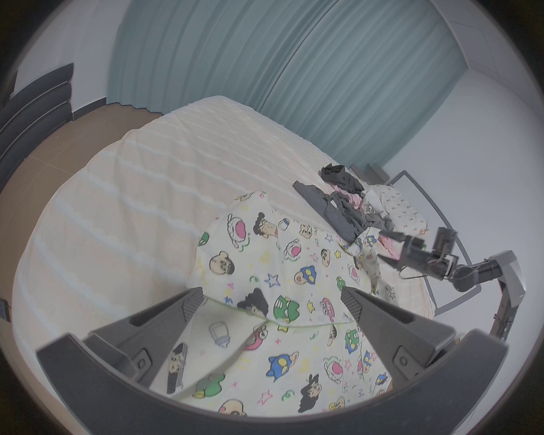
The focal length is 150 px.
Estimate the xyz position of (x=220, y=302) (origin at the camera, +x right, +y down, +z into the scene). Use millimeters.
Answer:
(-67, 115, 174)

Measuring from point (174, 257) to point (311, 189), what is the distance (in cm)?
44.9

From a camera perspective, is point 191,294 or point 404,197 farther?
point 404,197

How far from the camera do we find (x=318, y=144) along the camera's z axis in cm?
143.8

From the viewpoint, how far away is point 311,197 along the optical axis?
0.47 metres

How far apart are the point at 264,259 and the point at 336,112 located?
1.56 m

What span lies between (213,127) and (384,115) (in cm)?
174.5

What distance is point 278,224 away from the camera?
33.7 cm

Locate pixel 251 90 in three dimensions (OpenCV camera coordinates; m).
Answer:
(-0.169, -1.080, 1.009)

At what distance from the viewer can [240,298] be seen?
18.7cm

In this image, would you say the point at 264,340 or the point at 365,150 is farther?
the point at 365,150

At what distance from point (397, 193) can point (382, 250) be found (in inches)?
45.33

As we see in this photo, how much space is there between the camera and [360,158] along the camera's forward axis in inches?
62.38

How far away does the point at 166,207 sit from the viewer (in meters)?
0.22

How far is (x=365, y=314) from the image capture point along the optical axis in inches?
2.39

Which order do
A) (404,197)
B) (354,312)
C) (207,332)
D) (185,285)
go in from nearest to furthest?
(354,312) → (207,332) → (185,285) → (404,197)

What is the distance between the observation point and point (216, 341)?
0.14m

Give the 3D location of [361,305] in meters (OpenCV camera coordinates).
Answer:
(0.050, 0.049, 0.066)

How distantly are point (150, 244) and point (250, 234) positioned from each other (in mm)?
167

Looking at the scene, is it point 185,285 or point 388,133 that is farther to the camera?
point 388,133

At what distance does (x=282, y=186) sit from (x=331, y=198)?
0.21 metres

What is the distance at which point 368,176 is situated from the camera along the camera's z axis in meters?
1.66

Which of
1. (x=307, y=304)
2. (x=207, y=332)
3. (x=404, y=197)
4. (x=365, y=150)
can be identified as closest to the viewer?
(x=207, y=332)
